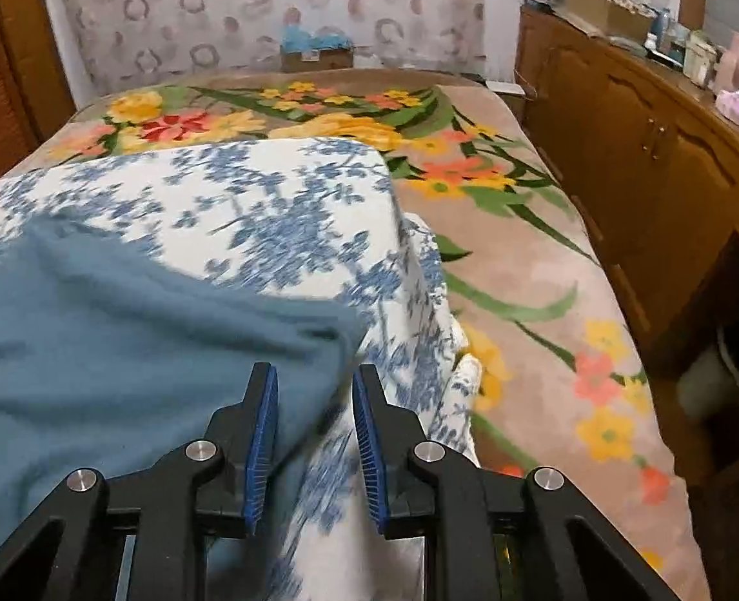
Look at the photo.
**Question:** Can you tell if pixel (x=431, y=5) is closer to the camera than pixel (x=340, y=244)?
**Answer:** No.

**Question:** I want to know how far pixel (x=170, y=400) is from the camera. Round it. Use a full sentence.
**Answer:** The distance between the camera and pixel (x=170, y=400) comes out to 15 centimetres.

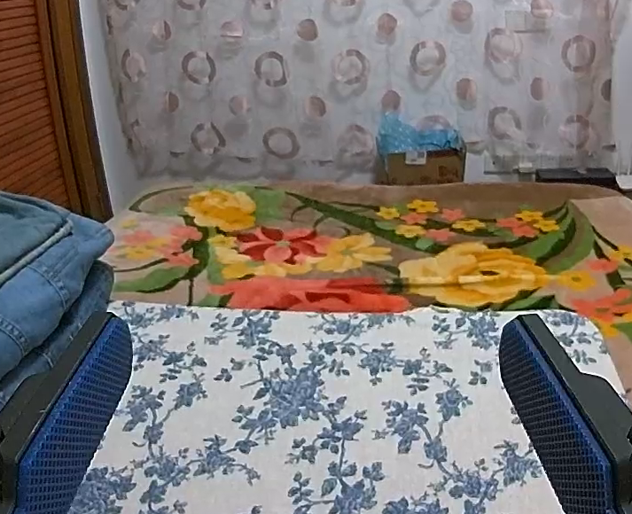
**Question:** Can you tell if pixel (x=29, y=35) is closer to the camera than pixel (x=192, y=156)?
**Answer:** Yes.

**Question:** I want to know how far pixel (x=493, y=167) is from the camera. Round it. Use a full sentence.
**Answer:** The distance between the camera and pixel (x=493, y=167) comes out to 222 centimetres.

